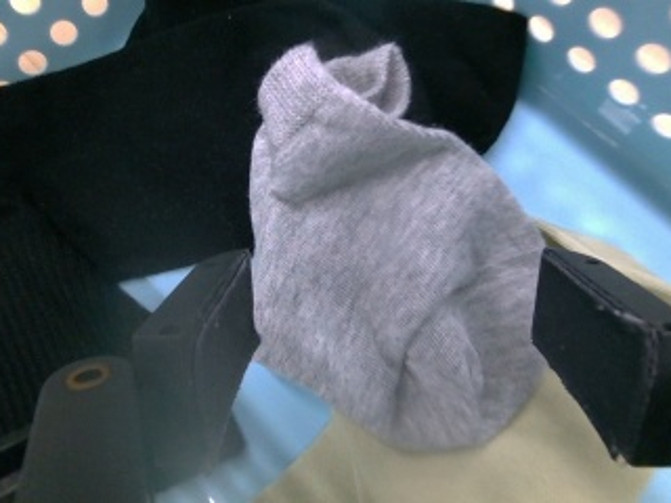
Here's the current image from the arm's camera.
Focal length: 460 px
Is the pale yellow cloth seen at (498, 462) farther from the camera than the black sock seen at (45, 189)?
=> nope
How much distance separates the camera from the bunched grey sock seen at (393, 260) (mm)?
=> 115
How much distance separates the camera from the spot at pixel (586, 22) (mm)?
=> 117
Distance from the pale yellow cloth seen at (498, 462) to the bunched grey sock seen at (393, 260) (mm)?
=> 64
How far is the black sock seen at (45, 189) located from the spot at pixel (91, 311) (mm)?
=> 49
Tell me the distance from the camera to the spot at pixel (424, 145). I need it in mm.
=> 107
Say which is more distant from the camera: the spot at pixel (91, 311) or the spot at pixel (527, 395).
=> spot at pixel (91, 311)
